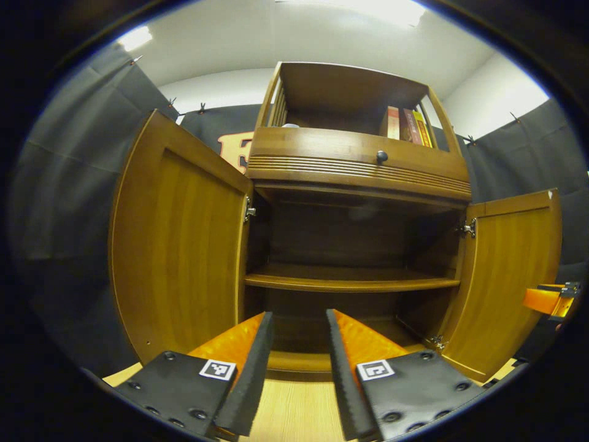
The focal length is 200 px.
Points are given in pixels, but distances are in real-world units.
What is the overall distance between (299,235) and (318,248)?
9.1cm

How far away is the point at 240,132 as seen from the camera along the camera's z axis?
95.2 centimetres

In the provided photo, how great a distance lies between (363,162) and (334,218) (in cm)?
36.1

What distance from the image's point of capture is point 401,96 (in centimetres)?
58.1

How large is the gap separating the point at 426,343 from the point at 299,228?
673mm

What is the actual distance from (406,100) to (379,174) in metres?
0.60

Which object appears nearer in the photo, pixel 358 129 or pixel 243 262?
pixel 243 262

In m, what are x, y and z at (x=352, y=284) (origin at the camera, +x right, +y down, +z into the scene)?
(0.126, 0.158, 0.395)

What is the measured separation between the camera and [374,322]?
67.6 cm

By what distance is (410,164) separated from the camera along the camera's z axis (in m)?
0.39

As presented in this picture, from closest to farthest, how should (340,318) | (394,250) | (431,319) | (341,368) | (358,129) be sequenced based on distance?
1. (341,368)
2. (340,318)
3. (431,319)
4. (394,250)
5. (358,129)

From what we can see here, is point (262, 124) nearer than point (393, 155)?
No

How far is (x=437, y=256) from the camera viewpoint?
490 mm

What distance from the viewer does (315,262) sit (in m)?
0.73

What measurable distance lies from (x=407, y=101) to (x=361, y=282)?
2.802 feet

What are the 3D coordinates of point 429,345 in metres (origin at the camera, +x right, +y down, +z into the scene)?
(0.422, 0.445, 0.385)

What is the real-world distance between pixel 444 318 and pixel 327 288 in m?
0.40

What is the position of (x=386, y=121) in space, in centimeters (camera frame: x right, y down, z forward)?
(34.6, -43.0, 60.0)

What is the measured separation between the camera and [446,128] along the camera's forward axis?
0.43 m

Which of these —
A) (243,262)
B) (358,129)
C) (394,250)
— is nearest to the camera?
(243,262)

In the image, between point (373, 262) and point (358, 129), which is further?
point (358, 129)

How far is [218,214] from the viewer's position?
0.955ft

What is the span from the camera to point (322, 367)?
0.39m
